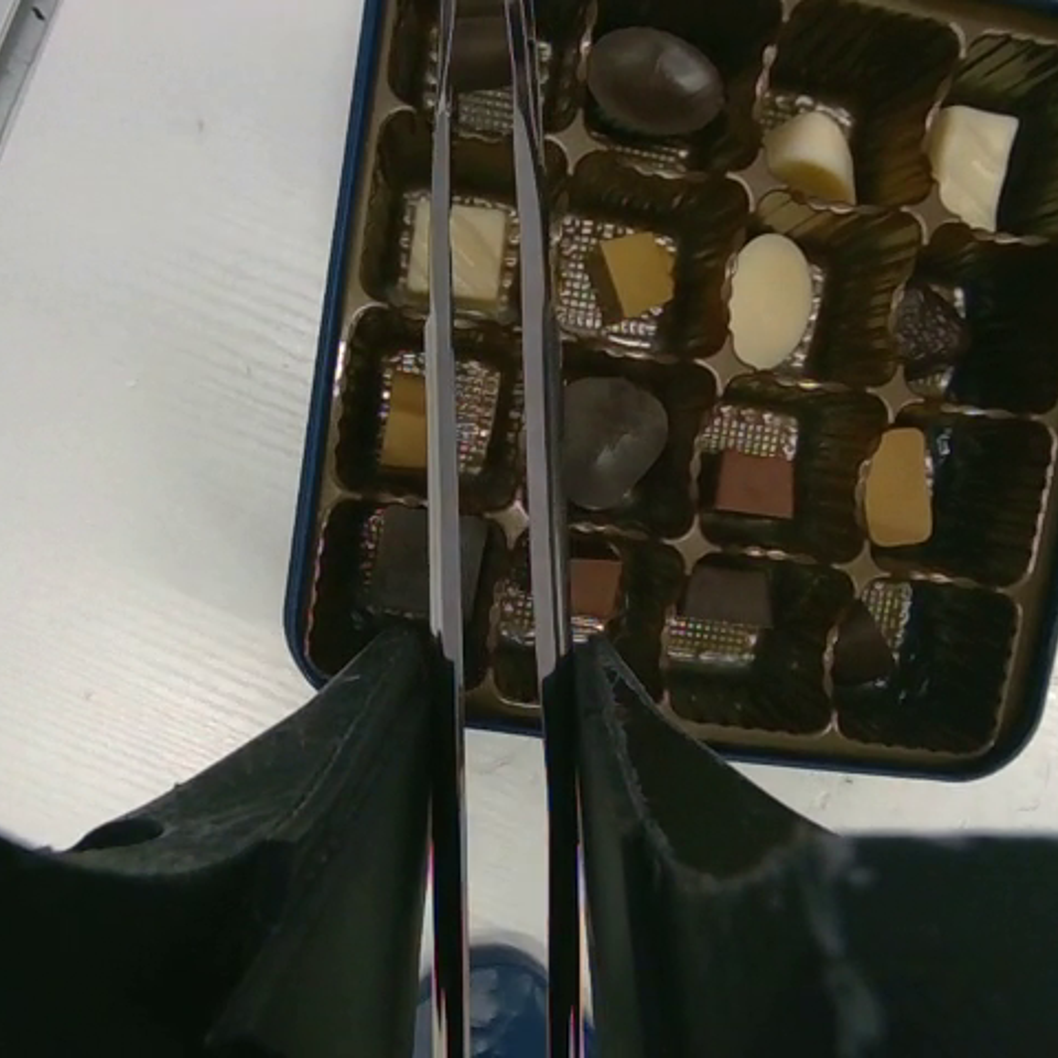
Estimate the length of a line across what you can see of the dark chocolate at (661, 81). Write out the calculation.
Real size ≈ 3.2 cm
Edge pixels: (589, 81), (719, 81)
Size in the image = 719 − 589 = 130 px
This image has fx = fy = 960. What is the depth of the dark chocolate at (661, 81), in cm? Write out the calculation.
Distance from the camera = focal length × real size ÷ size in the image = 960 × 3.2 ÷ 130 = 23.6 cm
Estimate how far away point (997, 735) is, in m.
0.234
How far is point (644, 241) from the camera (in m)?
0.239
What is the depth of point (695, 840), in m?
0.071
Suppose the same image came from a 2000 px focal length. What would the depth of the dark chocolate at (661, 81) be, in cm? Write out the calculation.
Distance from the camera = focal length × real size ÷ size in the image = 2000 × 3.2 ÷ 130 = 49.2 cm
